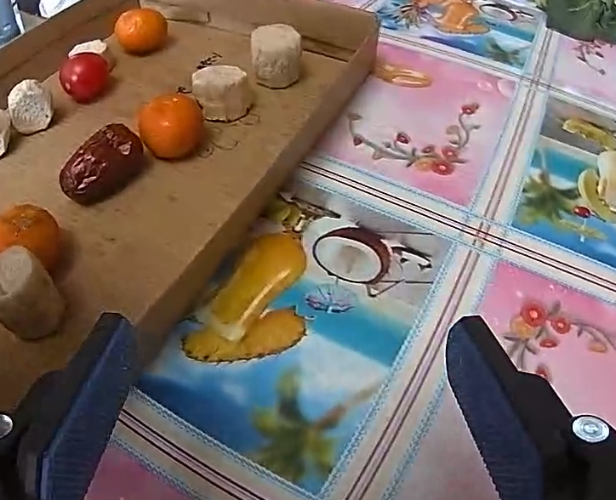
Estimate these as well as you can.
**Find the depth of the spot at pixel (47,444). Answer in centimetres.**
7 cm.

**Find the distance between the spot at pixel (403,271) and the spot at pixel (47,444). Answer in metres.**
0.17 m.

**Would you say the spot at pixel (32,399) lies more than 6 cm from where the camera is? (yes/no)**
Yes.

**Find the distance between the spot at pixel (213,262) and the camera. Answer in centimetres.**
20 cm.

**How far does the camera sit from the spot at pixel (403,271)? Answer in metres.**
0.22 m.

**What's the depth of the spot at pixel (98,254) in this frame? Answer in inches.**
8 in.

